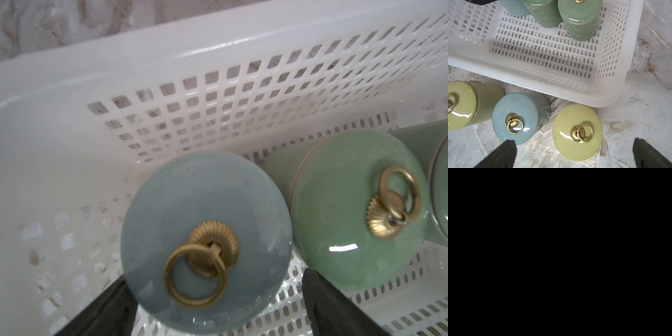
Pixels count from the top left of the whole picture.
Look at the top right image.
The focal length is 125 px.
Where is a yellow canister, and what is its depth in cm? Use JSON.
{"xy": [577, 118], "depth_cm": 19.2}
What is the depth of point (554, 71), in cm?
29.3
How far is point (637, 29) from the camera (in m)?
0.190
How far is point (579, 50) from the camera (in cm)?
30.0
